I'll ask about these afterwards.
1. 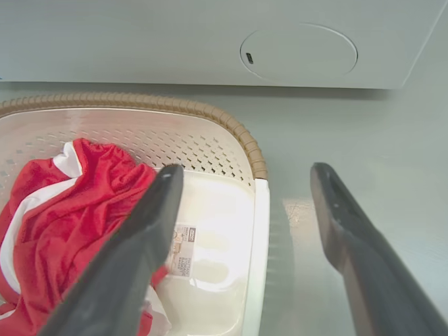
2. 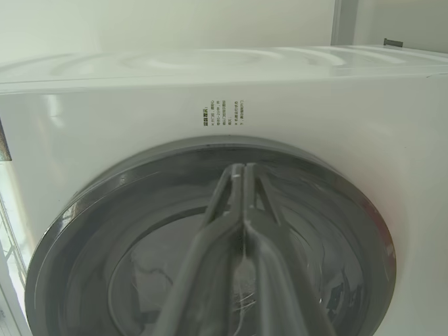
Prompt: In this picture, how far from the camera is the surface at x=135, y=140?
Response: 37.1 cm

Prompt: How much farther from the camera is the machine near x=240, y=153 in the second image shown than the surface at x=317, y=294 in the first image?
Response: 6.2 cm

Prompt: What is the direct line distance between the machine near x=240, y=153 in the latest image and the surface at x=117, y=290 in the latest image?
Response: 25.8 cm

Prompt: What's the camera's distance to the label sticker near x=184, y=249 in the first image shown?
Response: 33.9 cm

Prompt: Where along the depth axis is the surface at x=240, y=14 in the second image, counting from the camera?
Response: 89.0 cm

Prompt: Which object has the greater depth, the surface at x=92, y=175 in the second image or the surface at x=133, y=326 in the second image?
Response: the surface at x=133, y=326 in the second image

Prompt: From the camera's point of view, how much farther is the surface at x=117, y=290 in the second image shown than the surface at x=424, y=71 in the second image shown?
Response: 8.2 cm

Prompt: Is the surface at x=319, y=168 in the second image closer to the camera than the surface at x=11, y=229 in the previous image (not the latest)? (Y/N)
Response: N

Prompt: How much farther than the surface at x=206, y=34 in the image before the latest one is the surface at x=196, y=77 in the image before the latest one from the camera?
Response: 7.3 cm

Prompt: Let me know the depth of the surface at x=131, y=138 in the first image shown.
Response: 31.8 cm

